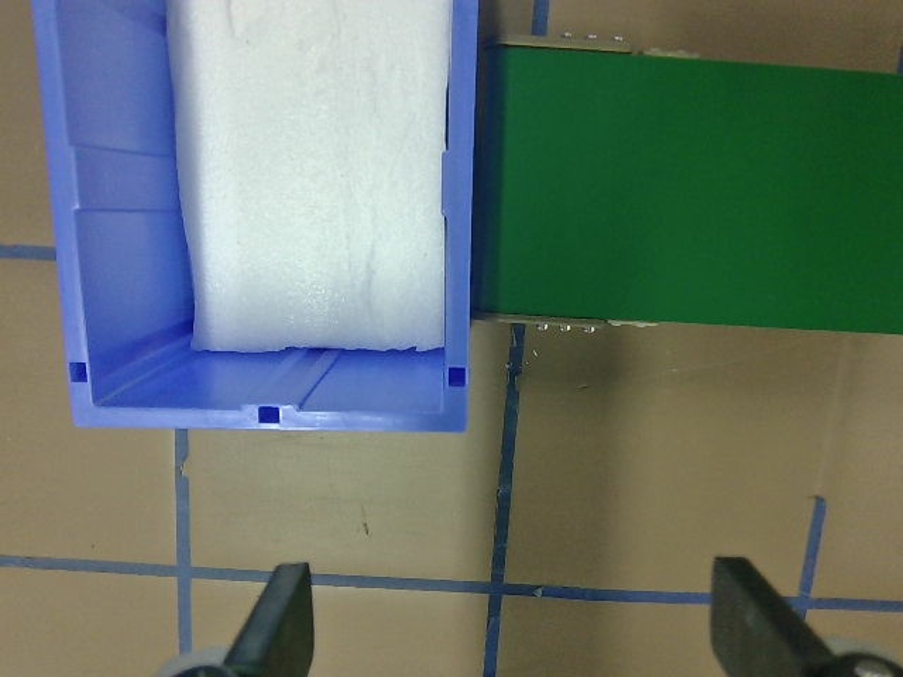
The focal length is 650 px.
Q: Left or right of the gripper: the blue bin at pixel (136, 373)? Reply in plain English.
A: Compared with the jaws, the blue bin at pixel (136, 373) is off to the left.
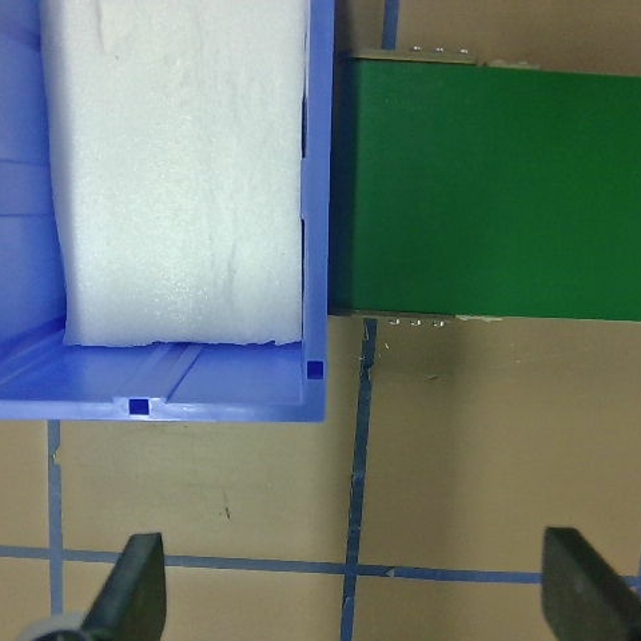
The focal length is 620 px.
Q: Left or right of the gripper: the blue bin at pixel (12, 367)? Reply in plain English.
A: Compared with the jaws, the blue bin at pixel (12, 367) is off to the left.
